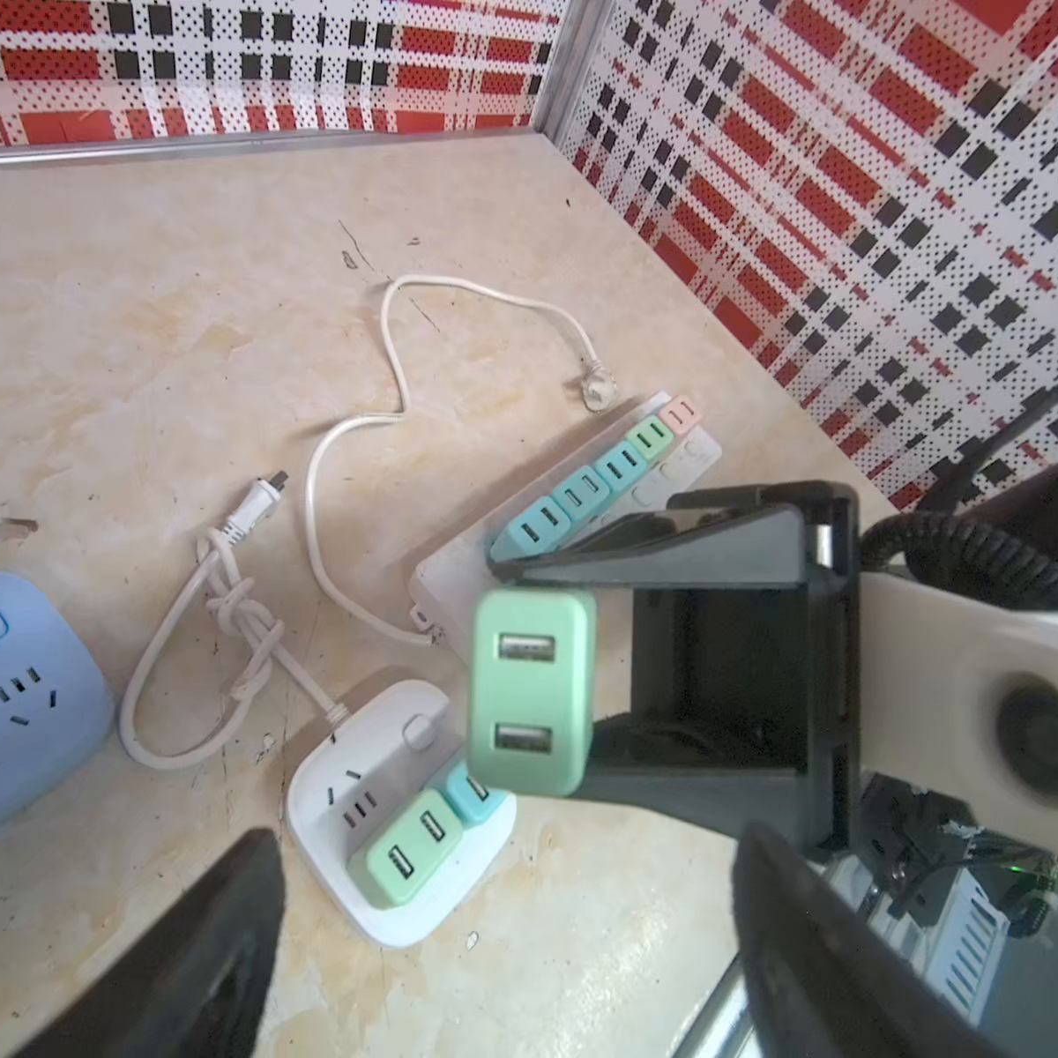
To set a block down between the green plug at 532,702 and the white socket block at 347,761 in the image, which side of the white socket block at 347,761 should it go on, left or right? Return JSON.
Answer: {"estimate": "right"}
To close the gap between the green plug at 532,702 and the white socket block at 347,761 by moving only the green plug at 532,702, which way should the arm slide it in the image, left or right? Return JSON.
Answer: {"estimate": "left"}
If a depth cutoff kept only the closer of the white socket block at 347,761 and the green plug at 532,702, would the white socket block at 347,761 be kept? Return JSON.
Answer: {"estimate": "no"}
